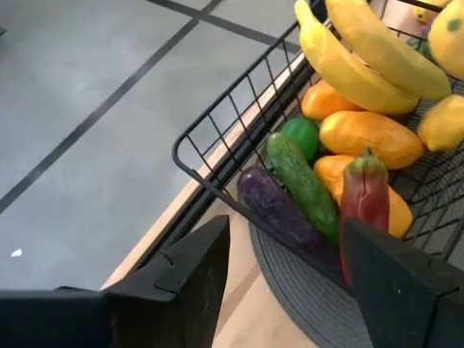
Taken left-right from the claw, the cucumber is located three centimetres right.
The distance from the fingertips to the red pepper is eighteen centimetres.
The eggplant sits eighteen centimetres from the gripper's fingertips.
